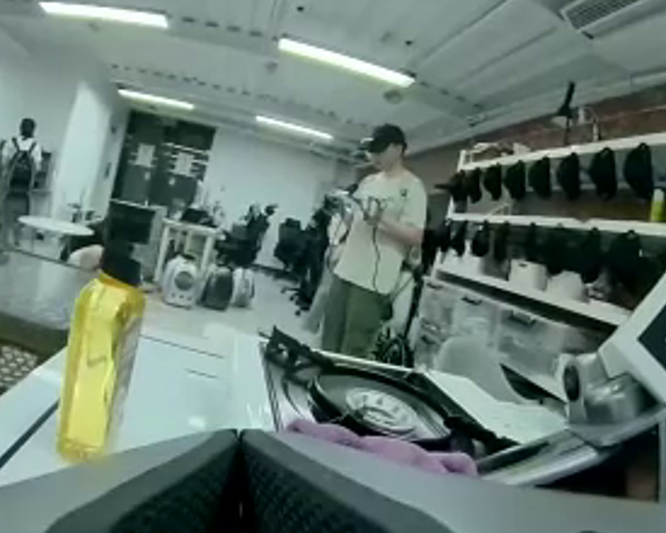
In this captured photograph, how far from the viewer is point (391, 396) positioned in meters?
0.368

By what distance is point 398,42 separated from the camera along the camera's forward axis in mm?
3266

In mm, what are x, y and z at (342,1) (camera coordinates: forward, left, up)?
(2730, -188, 2225)

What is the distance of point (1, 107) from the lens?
3184mm

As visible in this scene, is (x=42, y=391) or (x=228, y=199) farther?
(x=228, y=199)

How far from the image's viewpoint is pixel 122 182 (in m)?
4.363

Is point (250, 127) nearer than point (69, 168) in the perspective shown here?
No

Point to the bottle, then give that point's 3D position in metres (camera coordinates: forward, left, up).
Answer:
(102, 364), at (0.214, 0.154, -0.071)

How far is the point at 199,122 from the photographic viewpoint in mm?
4558

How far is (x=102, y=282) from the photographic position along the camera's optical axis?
0.714 ft

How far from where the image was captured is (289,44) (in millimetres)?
2886

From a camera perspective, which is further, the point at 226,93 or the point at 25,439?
the point at 226,93

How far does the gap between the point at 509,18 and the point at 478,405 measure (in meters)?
3.172

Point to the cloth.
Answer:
[393, 456]

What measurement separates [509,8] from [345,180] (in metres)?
3.053

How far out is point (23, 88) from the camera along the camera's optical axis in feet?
10.671

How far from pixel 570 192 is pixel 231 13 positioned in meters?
3.265

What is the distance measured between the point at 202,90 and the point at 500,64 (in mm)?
3607

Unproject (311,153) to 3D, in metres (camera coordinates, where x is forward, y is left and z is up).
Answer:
(5.018, 0.267, 1.575)
